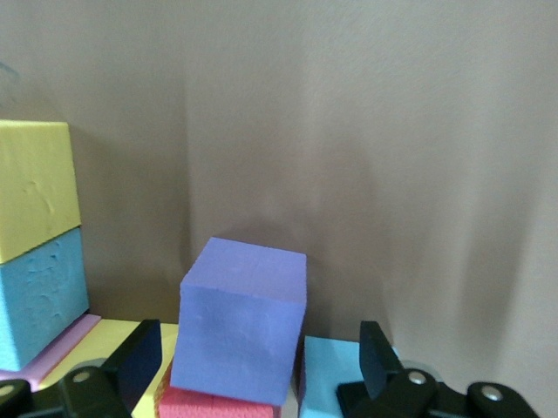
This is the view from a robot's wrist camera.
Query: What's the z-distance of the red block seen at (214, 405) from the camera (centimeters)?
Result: 16.6 cm.
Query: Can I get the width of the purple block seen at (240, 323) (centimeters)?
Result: Around 5.5 cm, I'd say.
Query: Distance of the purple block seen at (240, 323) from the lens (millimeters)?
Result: Maybe 151 mm.
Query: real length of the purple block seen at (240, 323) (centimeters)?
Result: Probably 8.0 cm.
